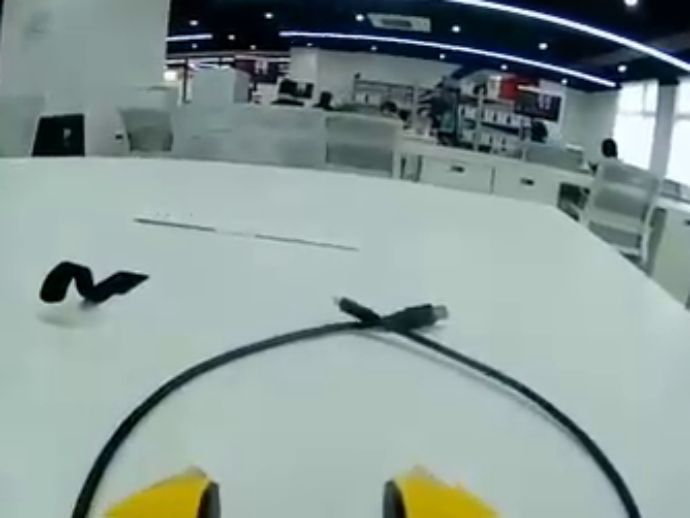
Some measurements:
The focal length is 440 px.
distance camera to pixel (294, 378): 0.25 m
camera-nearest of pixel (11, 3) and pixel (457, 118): Pixel (11, 3)
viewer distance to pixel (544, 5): 4.03 m
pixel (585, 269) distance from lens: 0.53 m
